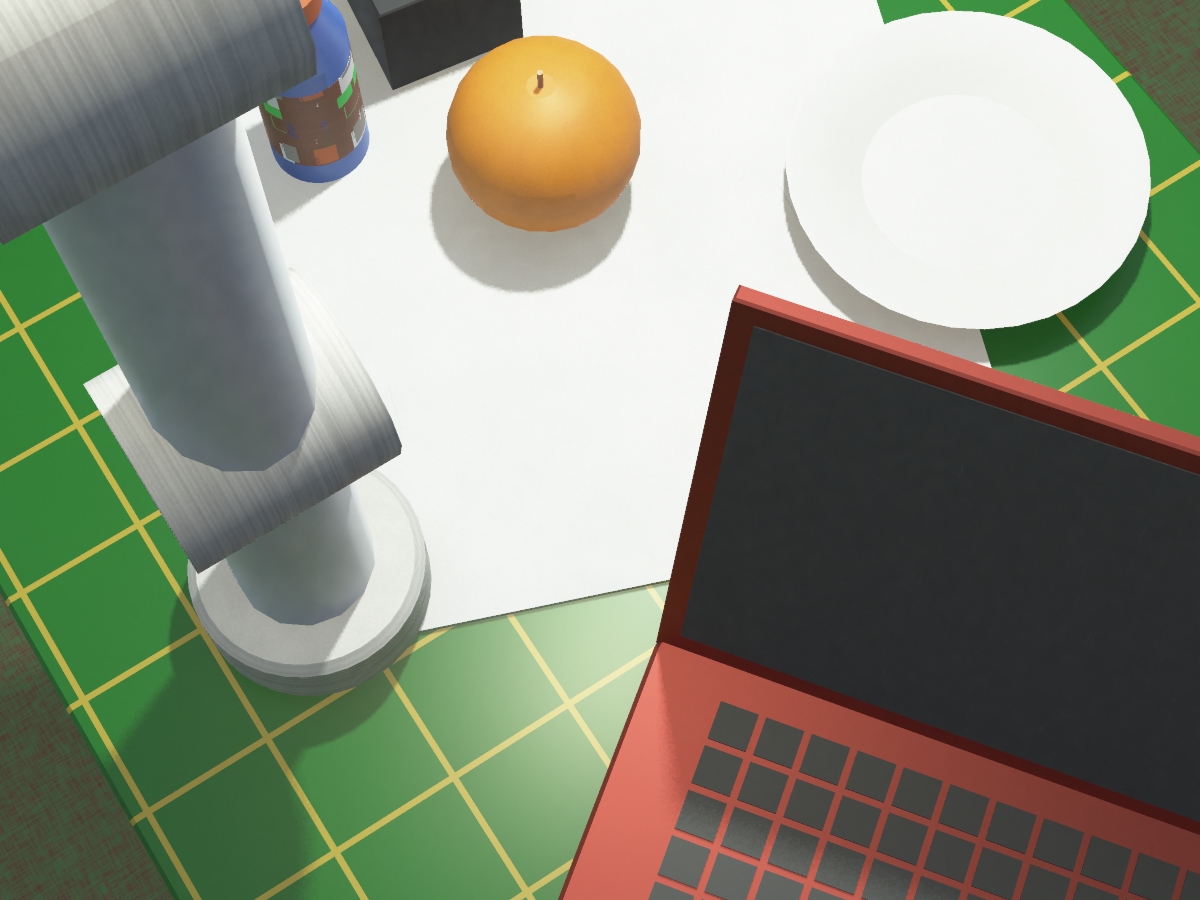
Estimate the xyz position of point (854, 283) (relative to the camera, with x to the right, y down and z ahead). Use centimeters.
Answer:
(10.8, -7.1, 87.4)

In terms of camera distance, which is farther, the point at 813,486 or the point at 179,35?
the point at 813,486

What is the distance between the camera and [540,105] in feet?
2.761

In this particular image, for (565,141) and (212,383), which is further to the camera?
(565,141)

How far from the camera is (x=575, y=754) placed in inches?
32.31

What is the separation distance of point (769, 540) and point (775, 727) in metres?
0.095

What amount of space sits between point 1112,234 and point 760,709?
261 mm

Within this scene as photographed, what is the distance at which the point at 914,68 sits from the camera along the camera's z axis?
0.924 meters

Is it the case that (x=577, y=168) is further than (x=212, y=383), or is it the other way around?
(x=577, y=168)

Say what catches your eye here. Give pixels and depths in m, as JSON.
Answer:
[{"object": "plate", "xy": [968, 169], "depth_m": 0.911}]

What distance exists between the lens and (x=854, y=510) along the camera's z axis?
725 mm

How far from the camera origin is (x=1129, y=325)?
0.889 metres

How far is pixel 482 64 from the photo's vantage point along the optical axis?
0.862 m

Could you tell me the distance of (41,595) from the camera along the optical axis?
0.848 m

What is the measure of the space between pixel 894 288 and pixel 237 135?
1.437 feet

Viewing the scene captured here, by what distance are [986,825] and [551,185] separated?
1.019 feet

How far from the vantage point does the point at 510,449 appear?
2.845 ft

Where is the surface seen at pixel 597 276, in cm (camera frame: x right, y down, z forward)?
(-0.1, -7.6, 89.8)
